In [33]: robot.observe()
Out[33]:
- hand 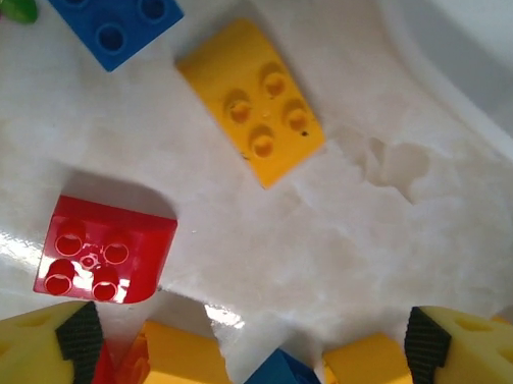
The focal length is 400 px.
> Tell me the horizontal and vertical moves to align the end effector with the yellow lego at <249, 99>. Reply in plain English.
Slide 0.2 cm to the left and 3.3 cm up.
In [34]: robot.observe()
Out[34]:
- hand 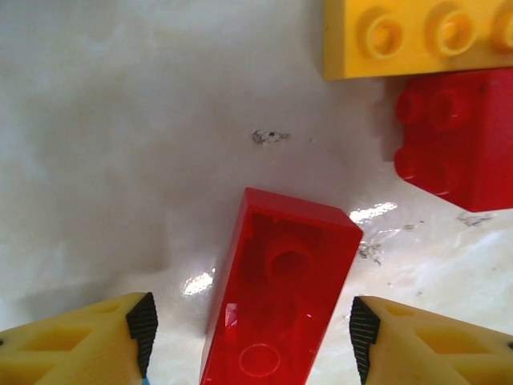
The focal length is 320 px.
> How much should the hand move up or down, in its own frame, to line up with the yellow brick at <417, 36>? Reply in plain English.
Around 7.3 cm up, I think.
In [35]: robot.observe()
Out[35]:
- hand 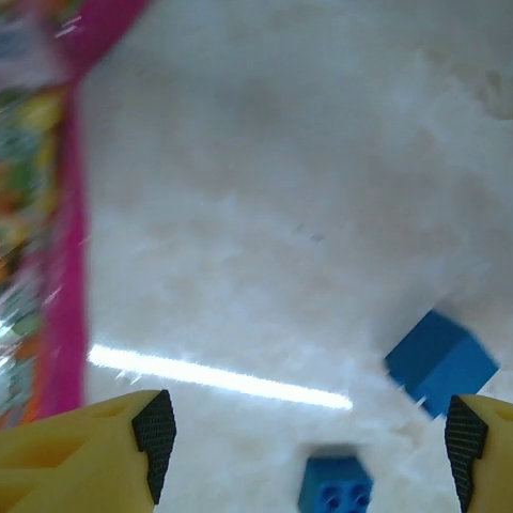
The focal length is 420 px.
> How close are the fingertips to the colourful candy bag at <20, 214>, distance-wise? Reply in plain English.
The gap is 11.2 cm.
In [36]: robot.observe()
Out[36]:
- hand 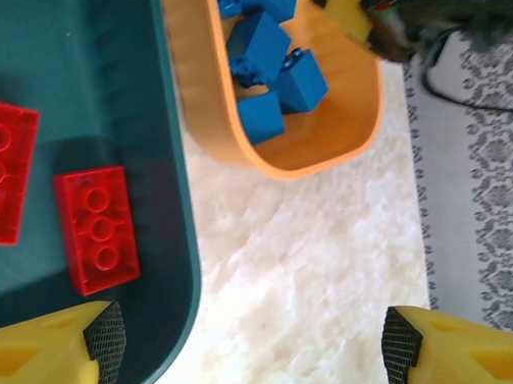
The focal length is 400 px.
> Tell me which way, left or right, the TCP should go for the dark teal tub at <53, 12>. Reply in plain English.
From what I can see, left.
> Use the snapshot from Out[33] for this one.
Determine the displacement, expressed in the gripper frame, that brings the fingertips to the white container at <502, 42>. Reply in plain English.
11.9 cm to the right, 4.7 cm up and 13.1 cm forward.
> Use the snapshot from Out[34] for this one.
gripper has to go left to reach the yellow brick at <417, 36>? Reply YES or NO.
NO
